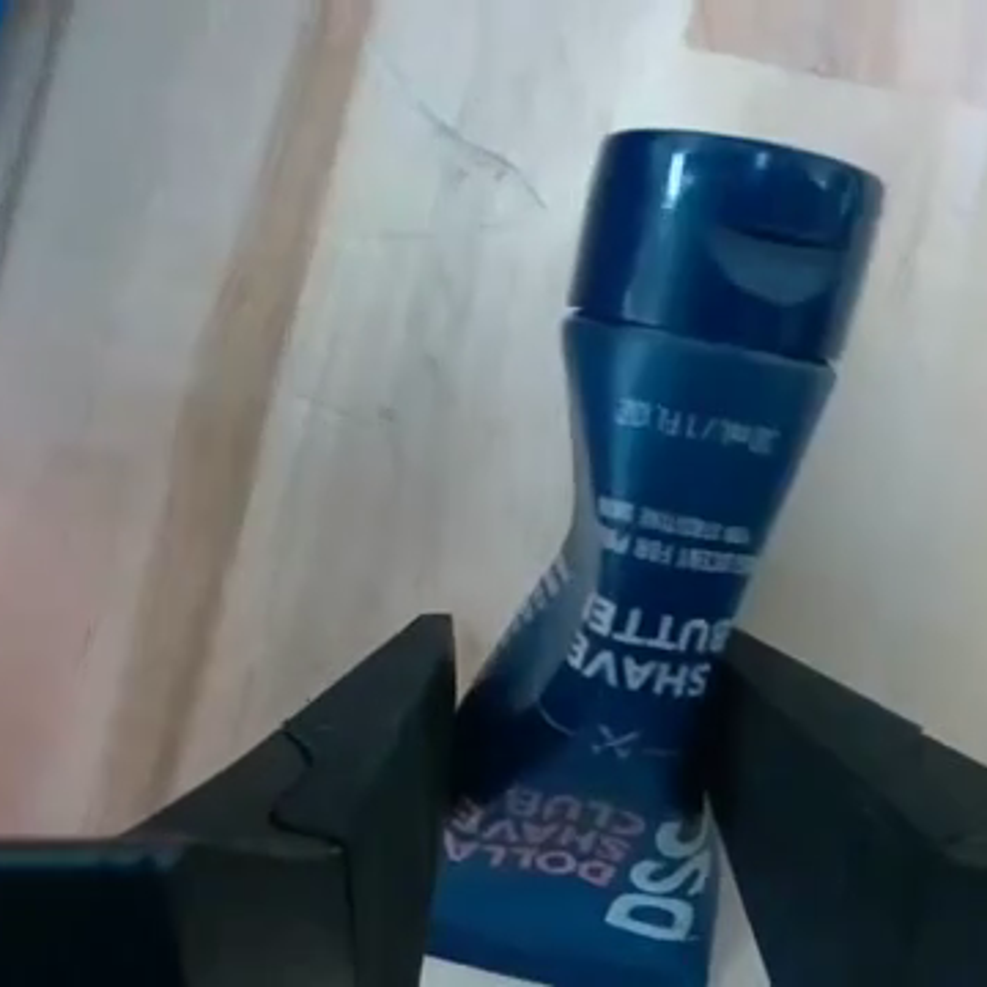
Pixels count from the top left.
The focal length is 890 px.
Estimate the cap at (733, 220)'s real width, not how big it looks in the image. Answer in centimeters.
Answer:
1.8 cm
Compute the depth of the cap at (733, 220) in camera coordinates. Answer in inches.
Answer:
3.1 in
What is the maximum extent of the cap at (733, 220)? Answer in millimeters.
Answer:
26 mm
